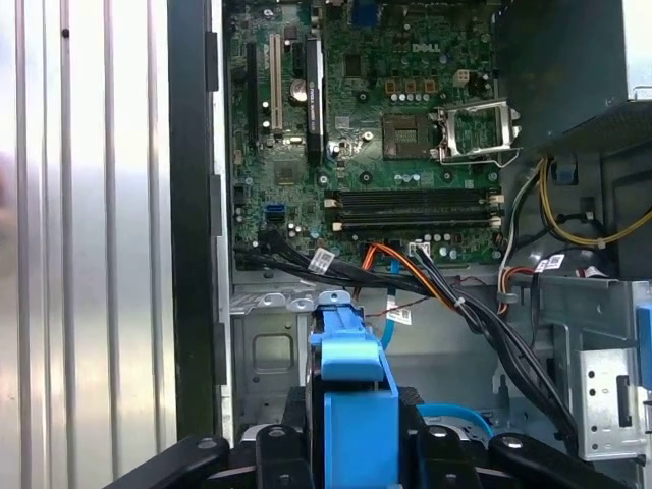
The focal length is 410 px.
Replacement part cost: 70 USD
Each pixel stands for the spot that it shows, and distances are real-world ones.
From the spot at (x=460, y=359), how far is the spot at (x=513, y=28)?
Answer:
12.0 inches
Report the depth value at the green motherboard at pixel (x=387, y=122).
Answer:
14.5 inches
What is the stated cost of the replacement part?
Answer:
The stated cost of the replacement part is 70 USD.
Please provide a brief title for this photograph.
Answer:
Interior of an Open Desktop Computer
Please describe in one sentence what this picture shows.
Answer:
The picture shows an opened desktop computer case viewed from above, with a green motherboard, bundled cables, metal brackets, and black and blue parts in the foreground at the bottom.
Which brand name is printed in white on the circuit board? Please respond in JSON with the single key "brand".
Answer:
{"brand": "DELL"}
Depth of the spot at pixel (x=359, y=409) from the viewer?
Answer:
4.4 inches
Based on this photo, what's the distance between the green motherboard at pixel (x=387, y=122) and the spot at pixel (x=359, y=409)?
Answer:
12.0 inches
